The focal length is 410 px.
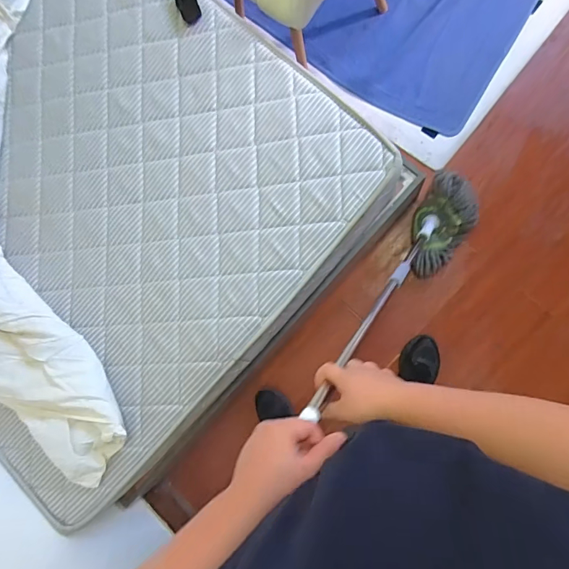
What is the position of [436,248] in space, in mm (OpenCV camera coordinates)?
(472, -112, 1266)

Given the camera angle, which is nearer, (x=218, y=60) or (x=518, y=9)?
(x=218, y=60)

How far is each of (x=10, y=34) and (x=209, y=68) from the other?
60.3cm

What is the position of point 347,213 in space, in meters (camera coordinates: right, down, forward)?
(0.149, -0.166, 0.957)

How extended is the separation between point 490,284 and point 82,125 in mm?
1281

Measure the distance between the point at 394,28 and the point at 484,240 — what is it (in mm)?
790

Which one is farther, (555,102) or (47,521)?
(555,102)

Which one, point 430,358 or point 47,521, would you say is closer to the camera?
point 47,521

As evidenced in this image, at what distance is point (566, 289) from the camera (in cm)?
125.3

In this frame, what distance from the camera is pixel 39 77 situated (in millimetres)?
1153

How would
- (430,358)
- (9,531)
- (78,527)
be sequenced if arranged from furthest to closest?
1. (430,358)
2. (78,527)
3. (9,531)

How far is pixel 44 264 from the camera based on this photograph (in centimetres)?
112.3

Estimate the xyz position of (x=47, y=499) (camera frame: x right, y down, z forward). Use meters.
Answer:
(-0.616, 0.560, 1.075)

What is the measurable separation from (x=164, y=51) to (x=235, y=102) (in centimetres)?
25.5

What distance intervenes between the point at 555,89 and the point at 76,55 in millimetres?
1435

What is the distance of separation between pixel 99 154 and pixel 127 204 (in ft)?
0.532

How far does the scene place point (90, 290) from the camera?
1092 mm

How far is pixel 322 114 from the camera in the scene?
3.244 feet

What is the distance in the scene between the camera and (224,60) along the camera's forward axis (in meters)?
1.049

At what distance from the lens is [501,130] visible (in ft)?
4.292

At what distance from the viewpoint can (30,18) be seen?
1.166 metres

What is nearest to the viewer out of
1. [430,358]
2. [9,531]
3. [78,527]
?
[9,531]

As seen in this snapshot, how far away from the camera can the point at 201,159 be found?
41.10 inches
